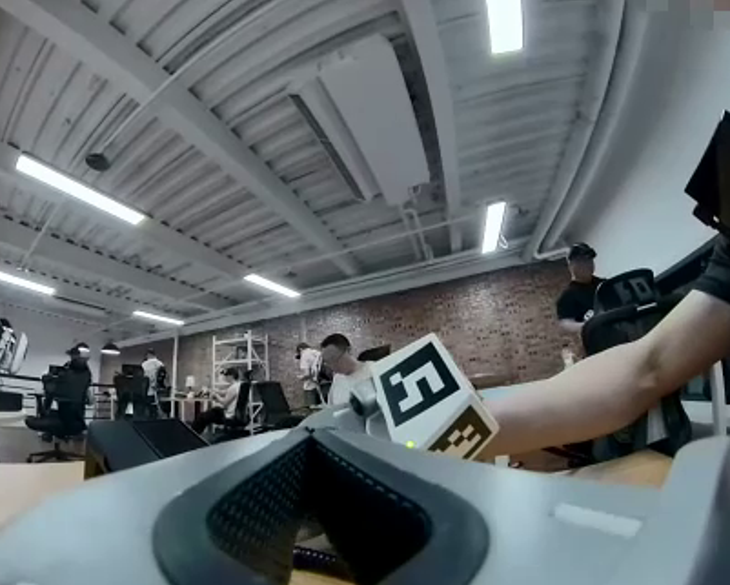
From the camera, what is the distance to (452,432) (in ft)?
0.536

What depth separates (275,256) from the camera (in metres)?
3.979

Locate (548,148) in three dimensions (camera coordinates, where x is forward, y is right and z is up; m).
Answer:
(2.512, 1.944, 1.460)

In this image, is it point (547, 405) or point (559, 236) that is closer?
point (547, 405)

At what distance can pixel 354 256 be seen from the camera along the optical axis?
421.9 cm

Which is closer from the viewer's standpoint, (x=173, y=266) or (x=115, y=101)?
(x=115, y=101)

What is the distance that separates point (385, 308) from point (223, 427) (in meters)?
3.035

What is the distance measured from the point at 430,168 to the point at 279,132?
1.557 metres

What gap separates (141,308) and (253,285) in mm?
2279

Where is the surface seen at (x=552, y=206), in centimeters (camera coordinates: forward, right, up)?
(297.6, 222.1, 98.8)

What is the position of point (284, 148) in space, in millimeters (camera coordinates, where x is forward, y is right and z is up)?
(2287, -693, 1336)

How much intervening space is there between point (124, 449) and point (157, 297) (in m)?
5.379

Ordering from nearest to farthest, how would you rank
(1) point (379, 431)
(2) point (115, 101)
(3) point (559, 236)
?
(1) point (379, 431), (2) point (115, 101), (3) point (559, 236)

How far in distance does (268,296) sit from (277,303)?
22.6 cm

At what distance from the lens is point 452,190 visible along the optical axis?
279.3cm

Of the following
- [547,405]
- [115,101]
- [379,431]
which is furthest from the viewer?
[115,101]

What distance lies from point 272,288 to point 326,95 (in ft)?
11.029

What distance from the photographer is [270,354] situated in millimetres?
4653

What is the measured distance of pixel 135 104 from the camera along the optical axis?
1403 millimetres

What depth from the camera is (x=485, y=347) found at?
4.043m

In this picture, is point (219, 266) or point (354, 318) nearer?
point (219, 266)

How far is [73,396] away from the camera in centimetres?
188.1

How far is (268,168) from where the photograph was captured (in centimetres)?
243.0
